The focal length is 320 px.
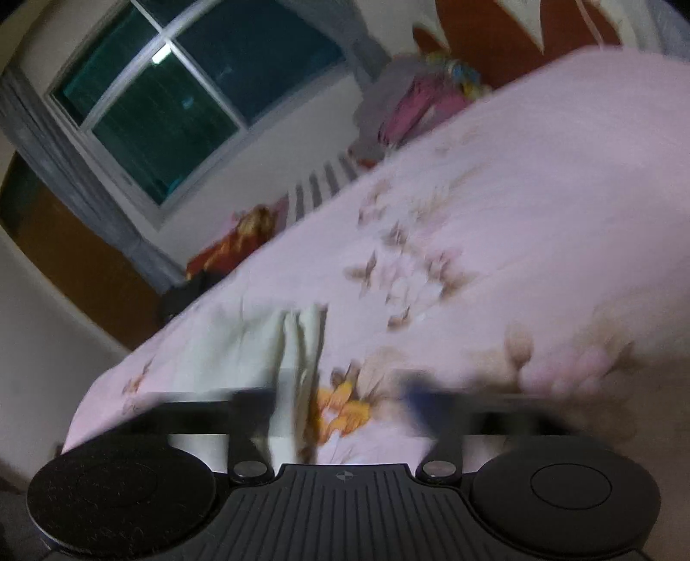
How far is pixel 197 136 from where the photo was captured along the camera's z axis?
170.8 cm

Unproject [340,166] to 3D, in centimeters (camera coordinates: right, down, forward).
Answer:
(-3.2, -71.6, 163.6)

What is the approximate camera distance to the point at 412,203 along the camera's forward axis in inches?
15.58

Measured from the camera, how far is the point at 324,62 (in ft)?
5.100

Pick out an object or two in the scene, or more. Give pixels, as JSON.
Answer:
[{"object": "window", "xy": [172, 99]}, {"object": "curtain", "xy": [78, 181]}]

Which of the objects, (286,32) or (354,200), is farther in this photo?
(286,32)

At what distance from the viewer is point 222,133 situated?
173.3 centimetres

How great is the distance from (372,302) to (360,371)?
0.078m

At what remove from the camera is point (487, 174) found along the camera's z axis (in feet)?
1.109

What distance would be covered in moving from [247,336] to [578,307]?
37.9 centimetres

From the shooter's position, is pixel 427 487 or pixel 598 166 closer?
pixel 427 487

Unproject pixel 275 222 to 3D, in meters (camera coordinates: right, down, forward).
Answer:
(-0.376, -0.402, 1.642)

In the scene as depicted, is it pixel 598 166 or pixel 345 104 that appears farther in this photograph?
pixel 345 104

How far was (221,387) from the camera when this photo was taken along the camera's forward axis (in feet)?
1.222

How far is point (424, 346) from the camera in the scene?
0.248 meters

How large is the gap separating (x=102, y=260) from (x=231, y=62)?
1.711 m

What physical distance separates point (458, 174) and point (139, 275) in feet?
7.953

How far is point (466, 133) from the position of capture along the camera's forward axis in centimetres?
43.4
